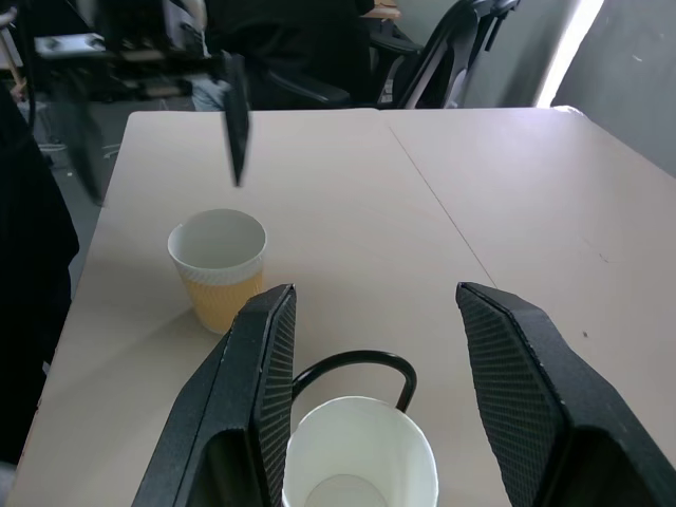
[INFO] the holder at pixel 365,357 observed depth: 20.2cm
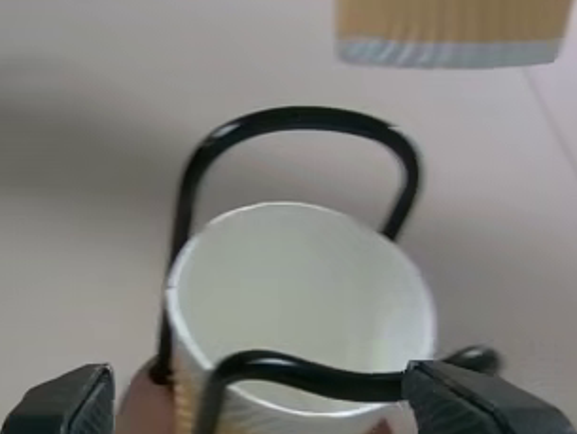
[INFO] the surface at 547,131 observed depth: 45.6cm
